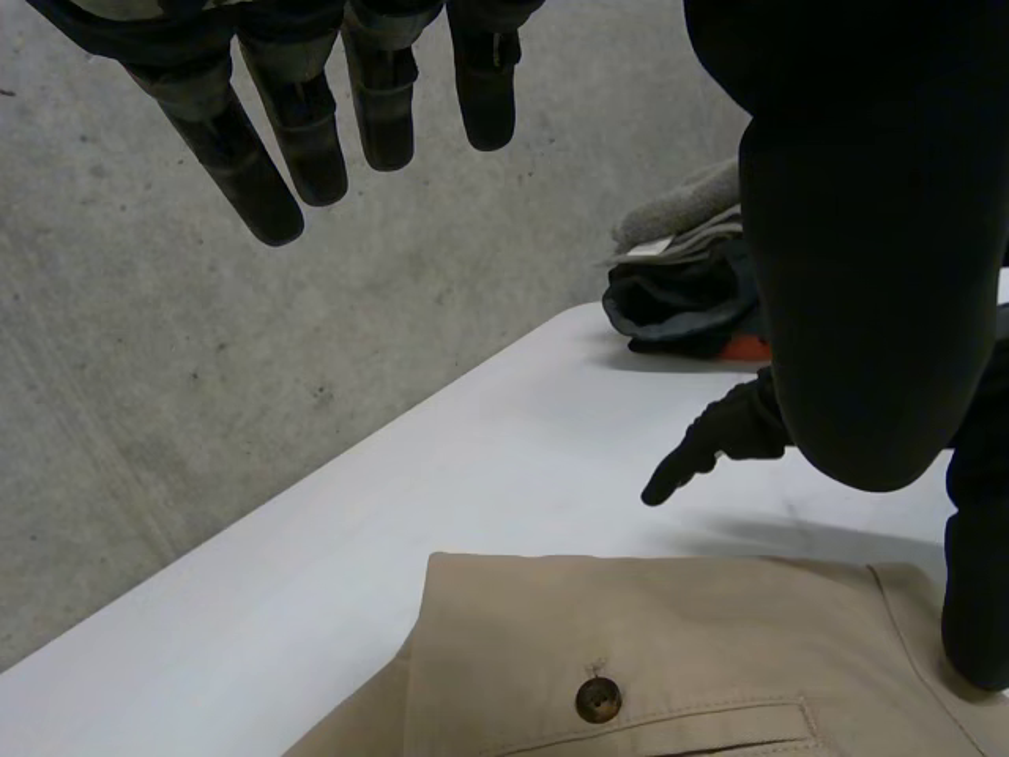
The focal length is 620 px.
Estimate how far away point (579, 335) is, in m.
0.82
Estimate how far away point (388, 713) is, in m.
0.30
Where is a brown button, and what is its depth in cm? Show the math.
Position in the image: (596, 701)
Edge pixels: (581, 717), (614, 685)
Size in the image = sqrt((614 - 581)^2 + (717 - 685)^2) = 46 px
Physical size: about 1.9 cm
Distance from the camera = focal length * physical size / size in the image = 620 * 1.9 / 46 = 25.6 cm
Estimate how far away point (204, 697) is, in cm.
38.1
